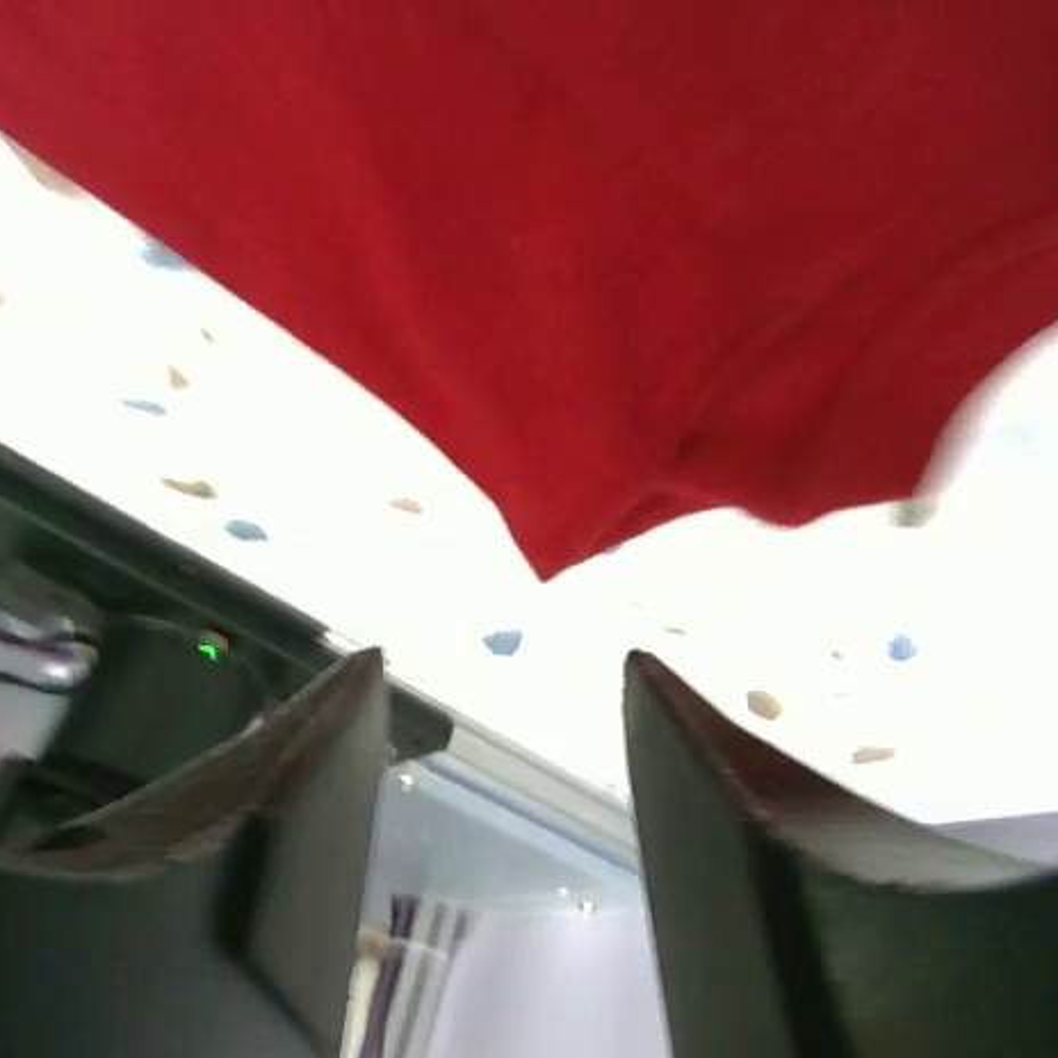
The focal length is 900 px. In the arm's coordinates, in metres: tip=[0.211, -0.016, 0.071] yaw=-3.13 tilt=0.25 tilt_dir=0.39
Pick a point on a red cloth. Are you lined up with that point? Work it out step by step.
Red cloth: pixel (678, 256)
Going straight down, the gripper lands at: (572, 408)
Offset right in the image ≈ 0.015 m
Offset up in the image ≈ 0.039 m
Image right, in the arm's axes = (cos(yaw), sin(yaw)) = (cos(-3.13), sin(-3.13)) = (-1.000, -0.012)
Image up, in the arm's axes = (-sin(yaw), cos(yaw)) = (0.012, -1.000)
Move = offset right × image right + offset up × image up = 0.015 × (-1.000, -0.012) + 0.039 × (0.012, -1.000) = (-0.015, -0.039) m
New position = tip + move = (0.211, -0.016) + (-0.015, -0.039) = (0.196, -0.055) m
Length of the move = √((-0.015)² + (-0.039)²) = 0.042 m
Lined up (within 0.02 m)? 0.042 ≥ 0.02, so no
